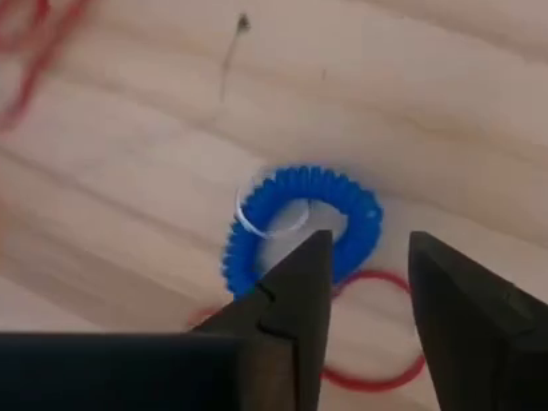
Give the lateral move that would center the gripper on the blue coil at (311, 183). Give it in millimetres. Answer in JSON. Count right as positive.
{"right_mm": -18}

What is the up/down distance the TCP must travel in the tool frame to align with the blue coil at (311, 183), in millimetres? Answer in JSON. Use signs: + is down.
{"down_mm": -6}

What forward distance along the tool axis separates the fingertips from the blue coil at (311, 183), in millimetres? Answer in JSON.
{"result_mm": 27}

